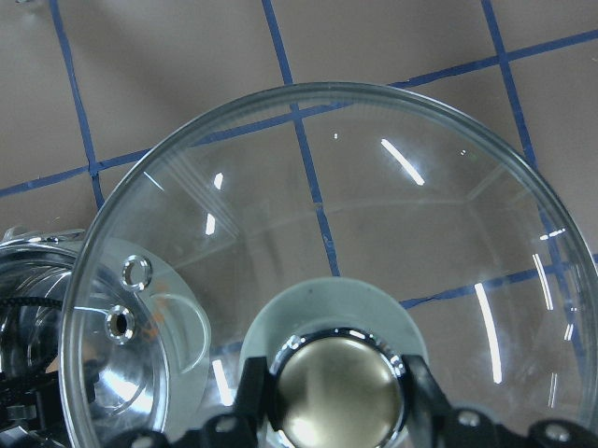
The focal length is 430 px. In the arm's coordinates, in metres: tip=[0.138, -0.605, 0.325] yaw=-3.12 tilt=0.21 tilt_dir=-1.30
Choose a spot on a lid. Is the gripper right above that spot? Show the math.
Lid: pixel (372, 184)
Spot straight below the gripper: (332, 380)
Error right in the image ≈ 0.051 m
Error up in the image ≈ 0.127 m
Image right, in the arm's axes = (cos(yaw), sin(yaw)) = (cos(-3.12), sin(-3.12)) = (-1.000, -0.022)
Image up, in the arm's axes = (-sin(yaw), cos(yaw)) = (0.022, -1.000)
Move = error right × image right + error up × image up = 0.051 × (-1.000, -0.022) + 0.127 × (0.022, -1.000) = (-0.048, -0.128) m
New position = tip + move = (0.138, -0.605) + (-0.048, -0.128) = (0.090, -0.733) m
Length of the move = √((-0.048)² + (-0.128)²) = 0.137 m
Lined up (within 0.02 m)? 0.137 ≥ 0.02, so no
